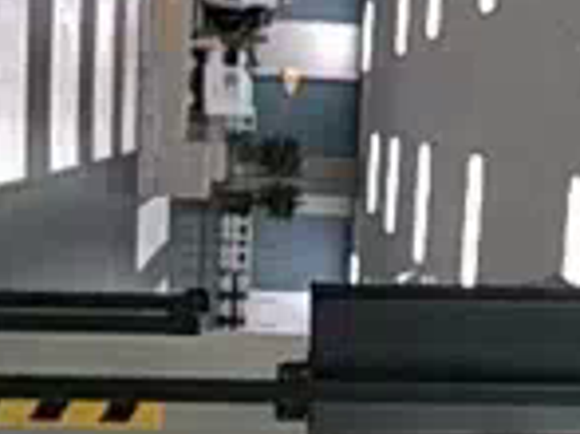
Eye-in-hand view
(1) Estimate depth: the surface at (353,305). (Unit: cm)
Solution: The camera is 170.9 cm from the surface at (353,305).
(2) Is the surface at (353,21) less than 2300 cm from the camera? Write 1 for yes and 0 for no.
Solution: 1
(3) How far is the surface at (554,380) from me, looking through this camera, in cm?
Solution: Around 165.7 cm.
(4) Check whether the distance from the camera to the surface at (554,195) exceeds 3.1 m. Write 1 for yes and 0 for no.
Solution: 1
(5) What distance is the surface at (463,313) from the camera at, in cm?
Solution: Maybe 170.3 cm.
